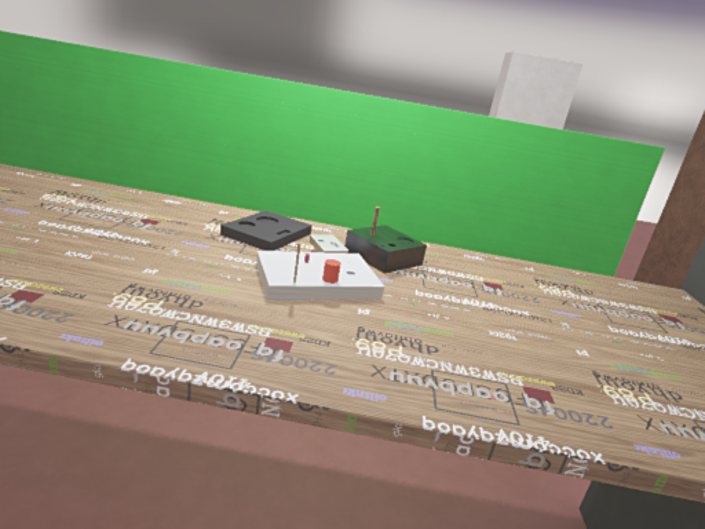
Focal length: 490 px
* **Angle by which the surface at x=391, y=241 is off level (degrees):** 1
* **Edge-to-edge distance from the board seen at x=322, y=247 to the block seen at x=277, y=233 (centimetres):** 2
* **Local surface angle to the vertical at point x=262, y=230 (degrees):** 89
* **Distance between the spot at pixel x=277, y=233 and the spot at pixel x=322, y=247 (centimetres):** 10
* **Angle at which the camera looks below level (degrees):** 22
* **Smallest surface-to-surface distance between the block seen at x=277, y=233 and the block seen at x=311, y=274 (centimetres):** 6
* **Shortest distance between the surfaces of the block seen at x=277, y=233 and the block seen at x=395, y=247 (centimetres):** 10
